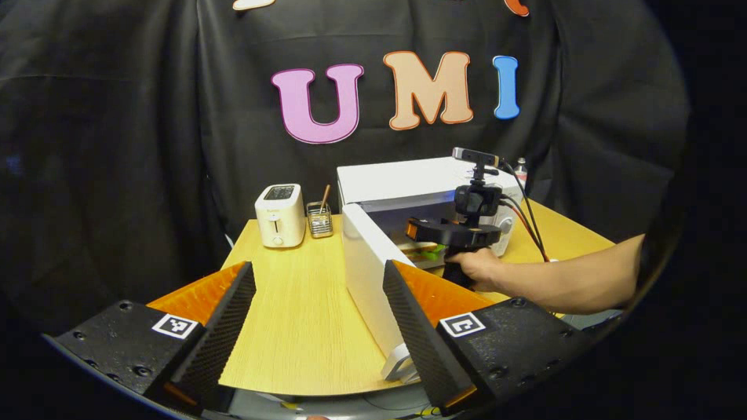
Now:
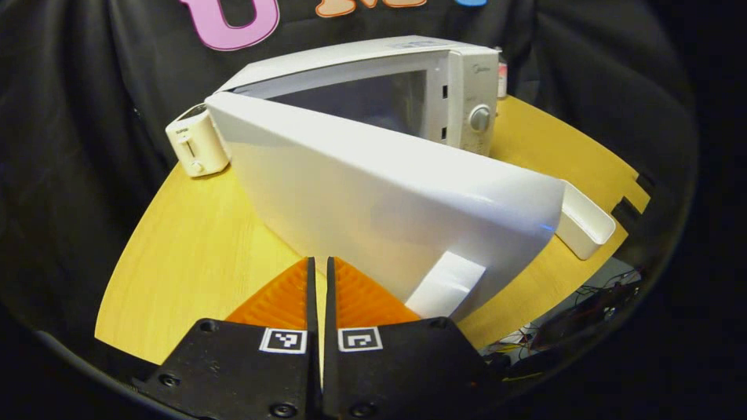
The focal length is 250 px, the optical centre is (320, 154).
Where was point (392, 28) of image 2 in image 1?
[443, 141]
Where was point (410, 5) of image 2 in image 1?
[460, 122]
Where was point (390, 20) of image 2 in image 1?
[442, 134]
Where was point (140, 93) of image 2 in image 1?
[217, 158]
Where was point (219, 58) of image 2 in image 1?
[296, 147]
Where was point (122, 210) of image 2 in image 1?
[181, 260]
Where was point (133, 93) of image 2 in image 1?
[209, 156]
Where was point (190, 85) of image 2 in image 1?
[266, 164]
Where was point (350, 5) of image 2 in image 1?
[416, 120]
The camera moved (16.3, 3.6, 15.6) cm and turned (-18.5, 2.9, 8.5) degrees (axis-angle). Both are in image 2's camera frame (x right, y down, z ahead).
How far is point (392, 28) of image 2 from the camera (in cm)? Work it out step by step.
In image 1: (443, 141)
Lens distortion: too large to triangulate
Depth by eye ≈ 62.9 cm
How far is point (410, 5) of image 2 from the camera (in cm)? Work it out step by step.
In image 1: (460, 122)
Lens distortion: too large to triangulate
Depth by eye ≈ 58.7 cm
